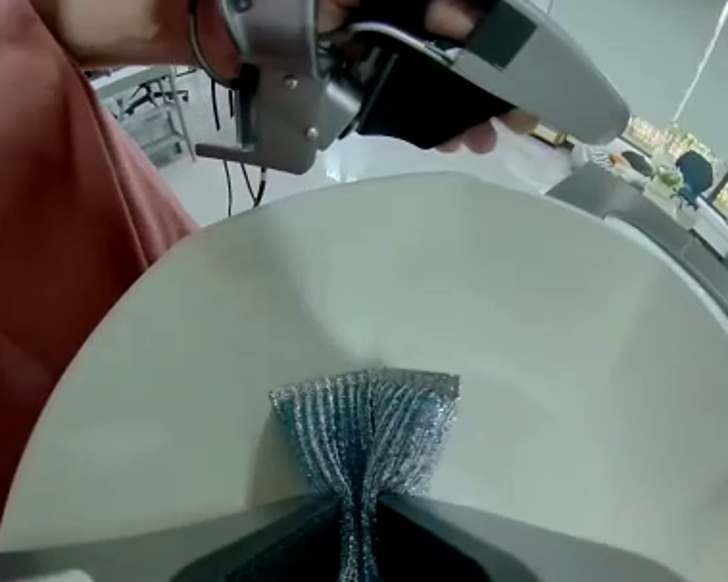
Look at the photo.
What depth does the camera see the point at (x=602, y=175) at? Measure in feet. About 1.5 feet.
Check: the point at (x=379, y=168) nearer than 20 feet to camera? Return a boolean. True
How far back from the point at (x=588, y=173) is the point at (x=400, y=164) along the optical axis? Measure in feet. About 6.5 feet.
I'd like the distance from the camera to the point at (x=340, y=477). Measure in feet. About 0.3 feet.
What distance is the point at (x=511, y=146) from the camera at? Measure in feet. About 9.1 feet.
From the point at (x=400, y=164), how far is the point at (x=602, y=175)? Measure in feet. About 7.0 feet.
